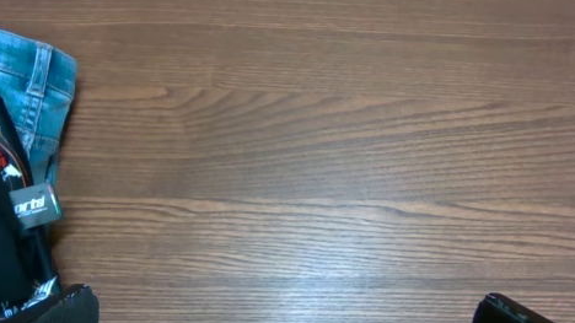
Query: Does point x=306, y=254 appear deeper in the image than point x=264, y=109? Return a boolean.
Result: false
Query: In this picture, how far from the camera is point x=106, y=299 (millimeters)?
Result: 326
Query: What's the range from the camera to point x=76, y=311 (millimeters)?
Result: 86
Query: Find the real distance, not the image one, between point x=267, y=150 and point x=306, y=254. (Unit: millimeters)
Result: 109
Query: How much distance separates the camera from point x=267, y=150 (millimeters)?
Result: 397
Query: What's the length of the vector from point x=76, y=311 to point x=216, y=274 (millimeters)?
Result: 265
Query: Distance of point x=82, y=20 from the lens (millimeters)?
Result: 445
